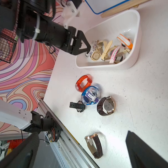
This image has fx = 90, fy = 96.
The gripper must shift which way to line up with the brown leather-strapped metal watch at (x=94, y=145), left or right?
right
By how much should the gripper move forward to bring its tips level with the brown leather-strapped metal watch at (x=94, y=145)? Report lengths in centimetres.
13.3
